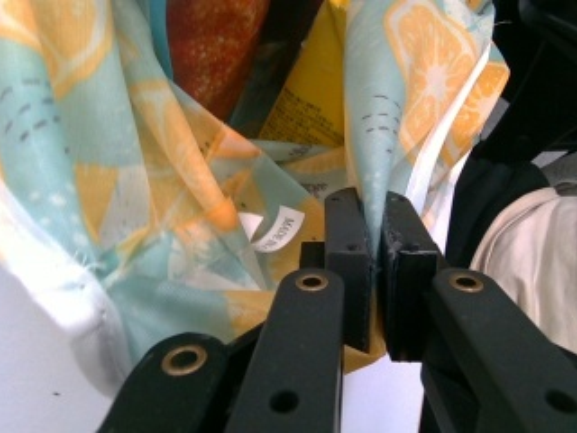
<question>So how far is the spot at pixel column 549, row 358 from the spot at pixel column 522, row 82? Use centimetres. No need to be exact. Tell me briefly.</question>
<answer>Somewhere around 49 cm.</answer>
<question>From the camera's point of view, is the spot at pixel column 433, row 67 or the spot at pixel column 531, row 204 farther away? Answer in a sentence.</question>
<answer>The spot at pixel column 531, row 204 is further.</answer>
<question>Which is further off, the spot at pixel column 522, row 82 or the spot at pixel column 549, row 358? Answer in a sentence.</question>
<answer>It would be the spot at pixel column 522, row 82.</answer>
